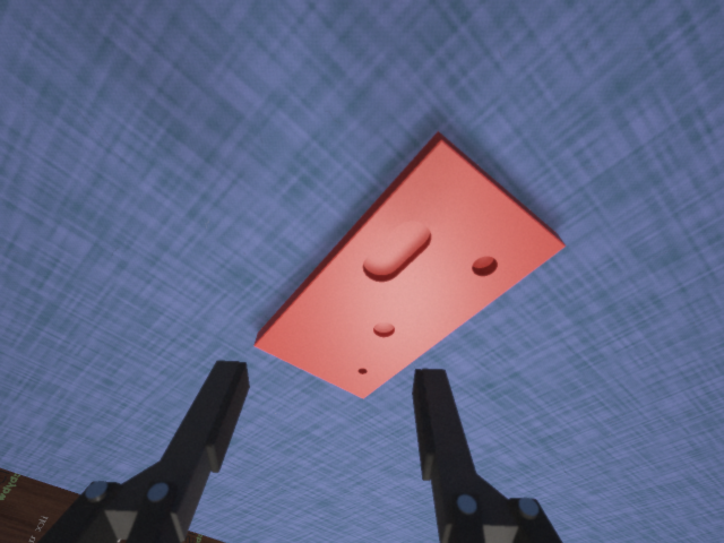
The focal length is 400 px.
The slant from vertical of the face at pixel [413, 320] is 90°.
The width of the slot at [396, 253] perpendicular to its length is 1.7cm.
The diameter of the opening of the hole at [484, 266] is 1.1cm.
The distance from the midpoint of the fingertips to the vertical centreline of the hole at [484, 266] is 6.7cm.
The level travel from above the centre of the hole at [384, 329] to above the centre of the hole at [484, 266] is 6.0cm.
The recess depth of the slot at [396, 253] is 0.5cm.
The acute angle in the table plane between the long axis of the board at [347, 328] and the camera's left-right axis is 52°.
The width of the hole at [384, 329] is 1.1cm.
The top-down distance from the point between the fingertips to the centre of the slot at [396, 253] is 3.1cm.
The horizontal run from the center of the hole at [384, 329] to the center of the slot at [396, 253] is 4.8cm.
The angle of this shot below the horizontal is 52°.
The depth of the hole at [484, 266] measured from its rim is 0.6cm.
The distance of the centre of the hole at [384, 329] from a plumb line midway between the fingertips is 3.7cm.
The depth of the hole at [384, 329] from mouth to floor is 0.3cm.
